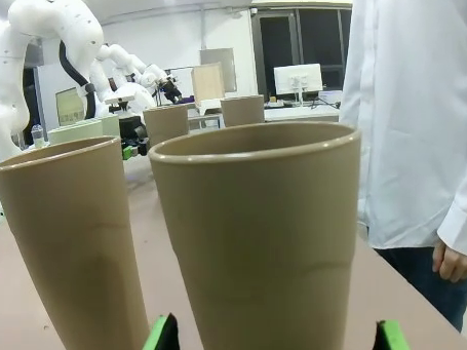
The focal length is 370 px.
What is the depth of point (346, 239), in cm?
14.2
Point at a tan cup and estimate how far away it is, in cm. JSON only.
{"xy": [62, 193], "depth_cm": 18.1}
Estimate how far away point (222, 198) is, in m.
0.12
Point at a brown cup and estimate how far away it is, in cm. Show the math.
Location: (242, 111)
Opposite edges: (223, 113), (263, 109)
Span in pixels = √((263 − 223)² + (113 − 109)²) = 40 px
Physical span ≈ 7.7 cm
Distance = focal length × physical span ÷ span in pixels = 370 × 7.7 ÷ 40 = 71.2 cm
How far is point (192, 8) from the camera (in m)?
5.52
